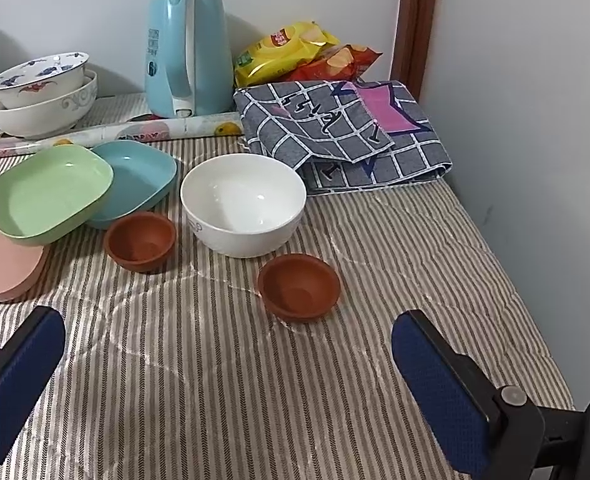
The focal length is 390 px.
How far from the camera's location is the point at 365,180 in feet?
1.59

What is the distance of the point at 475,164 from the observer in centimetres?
60.1

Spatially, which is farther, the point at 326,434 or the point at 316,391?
the point at 316,391

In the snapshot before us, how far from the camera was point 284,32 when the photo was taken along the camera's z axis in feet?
1.91

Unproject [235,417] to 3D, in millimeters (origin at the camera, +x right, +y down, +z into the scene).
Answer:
(-41, 138, 271)

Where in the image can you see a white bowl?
[243, 205]

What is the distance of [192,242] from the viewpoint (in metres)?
0.39

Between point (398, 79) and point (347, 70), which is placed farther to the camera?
point (398, 79)

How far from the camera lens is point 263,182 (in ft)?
1.34

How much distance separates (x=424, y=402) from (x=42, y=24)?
74.7cm

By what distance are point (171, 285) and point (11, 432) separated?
0.28 m

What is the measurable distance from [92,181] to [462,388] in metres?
0.40

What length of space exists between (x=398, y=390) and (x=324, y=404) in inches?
2.57

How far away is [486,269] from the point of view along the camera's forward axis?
40.8 cm

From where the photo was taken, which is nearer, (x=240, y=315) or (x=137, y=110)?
(x=240, y=315)

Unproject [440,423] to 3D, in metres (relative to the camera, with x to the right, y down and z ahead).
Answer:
(0.039, 0.048, 0.087)

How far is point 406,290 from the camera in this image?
0.38 m

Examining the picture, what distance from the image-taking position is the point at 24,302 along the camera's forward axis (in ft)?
0.99
